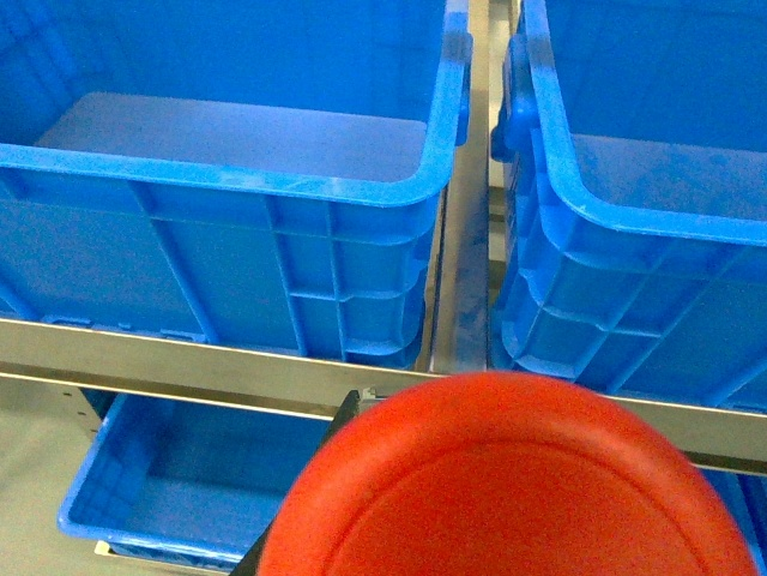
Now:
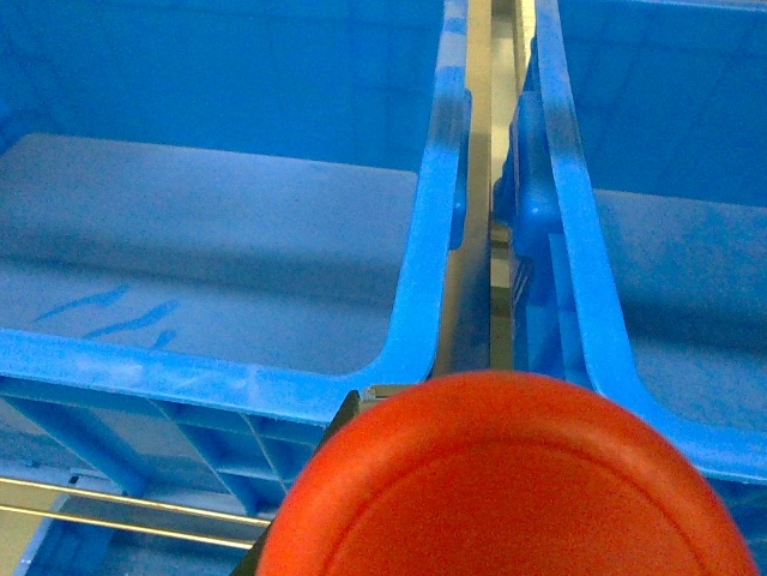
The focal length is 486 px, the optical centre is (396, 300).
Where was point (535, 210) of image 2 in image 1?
[520, 110]
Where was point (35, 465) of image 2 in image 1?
[133, 328]
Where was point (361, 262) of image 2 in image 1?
hidden
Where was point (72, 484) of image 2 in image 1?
[162, 340]
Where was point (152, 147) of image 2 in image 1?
[197, 102]
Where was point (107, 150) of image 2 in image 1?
[158, 105]
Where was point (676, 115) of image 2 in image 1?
[641, 66]
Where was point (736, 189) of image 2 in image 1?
[695, 132]
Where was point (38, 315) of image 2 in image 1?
hidden
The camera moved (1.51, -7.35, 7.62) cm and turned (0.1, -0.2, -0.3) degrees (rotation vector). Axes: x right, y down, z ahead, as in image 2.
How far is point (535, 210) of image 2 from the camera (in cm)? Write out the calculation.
Same point in image 1: (520, 110)
Lens distortion: small
Corrected for the turn = (520, 110) rotated by (-0.1, 0.2, 0.3) degrees = (523, 111)
Disparity in y = 111 − 210 = -99 px
Pixels from centre = 111 − 300 = -189 px
Depth = (focal length × move down − pixels from centre × move ahead) ÷ disparity = (486 × (-7.35) − (-189) × 7.62) ÷ (-99) = (-3572.1 − (-1440.18)) ÷ (-99) = -2131.92 ÷ (-99) = 21.5 cm
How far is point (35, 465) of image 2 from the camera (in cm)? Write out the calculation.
Same point in image 1: (133, 328)
Lens distortion: small
Corrected for the turn = (133, 328) rotated by (-0.1, 0.2, 0.3) degrees = (135, 327)
Disparity in y = 327 − 465 = -138 px
Pixels from centre = 327 − 300 = 27 px
Depth = (focal length × move down − pixels from centre × move ahead) ÷ disparity = (486 × (-7.35) − 27 × 7.62) ÷ (-138) = (-3572.1 − 205.74) ÷ (-138) = -3777.84 ÷ (-138) = 27.4 cm
